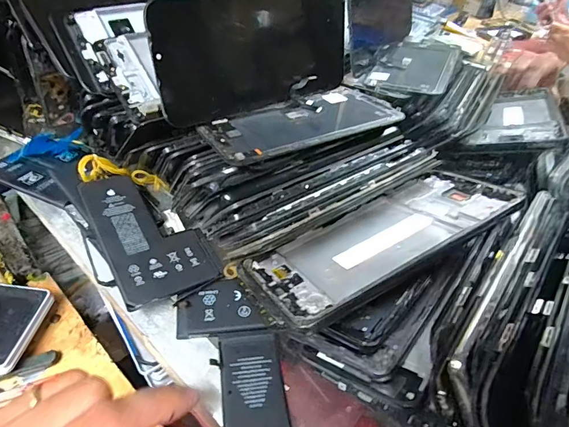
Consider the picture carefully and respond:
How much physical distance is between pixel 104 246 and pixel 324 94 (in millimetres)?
199

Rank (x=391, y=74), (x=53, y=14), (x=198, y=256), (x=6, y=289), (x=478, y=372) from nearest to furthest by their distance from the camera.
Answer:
1. (x=478, y=372)
2. (x=198, y=256)
3. (x=53, y=14)
4. (x=391, y=74)
5. (x=6, y=289)

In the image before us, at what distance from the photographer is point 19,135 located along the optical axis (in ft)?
1.064

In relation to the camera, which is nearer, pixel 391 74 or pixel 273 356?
pixel 273 356

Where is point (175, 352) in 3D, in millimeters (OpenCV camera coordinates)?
(-62, 79, 217)

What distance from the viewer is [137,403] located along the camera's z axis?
15.8 cm

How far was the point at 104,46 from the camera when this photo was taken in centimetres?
27.2

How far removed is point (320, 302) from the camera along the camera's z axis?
0.193 meters

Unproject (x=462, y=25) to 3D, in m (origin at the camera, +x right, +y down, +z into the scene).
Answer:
(0.593, -0.629, 1.289)

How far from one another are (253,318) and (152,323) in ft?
0.202

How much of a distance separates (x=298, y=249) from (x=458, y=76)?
0.865 feet

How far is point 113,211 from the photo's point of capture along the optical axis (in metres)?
0.258

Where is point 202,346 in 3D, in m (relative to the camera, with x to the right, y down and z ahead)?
(-0.048, 0.078, 0.223)

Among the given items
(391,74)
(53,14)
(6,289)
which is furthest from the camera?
(6,289)

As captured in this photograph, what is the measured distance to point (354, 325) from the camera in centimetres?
20.8

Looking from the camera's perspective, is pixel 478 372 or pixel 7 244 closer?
pixel 478 372

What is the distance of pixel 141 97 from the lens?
267 mm

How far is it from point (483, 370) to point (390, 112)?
17.8 centimetres

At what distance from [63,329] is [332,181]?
0.391 m

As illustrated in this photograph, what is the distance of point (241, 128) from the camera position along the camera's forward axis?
0.855 feet

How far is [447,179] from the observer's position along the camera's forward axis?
271 millimetres

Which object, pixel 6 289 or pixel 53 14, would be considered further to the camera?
pixel 6 289

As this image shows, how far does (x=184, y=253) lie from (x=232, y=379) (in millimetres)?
87
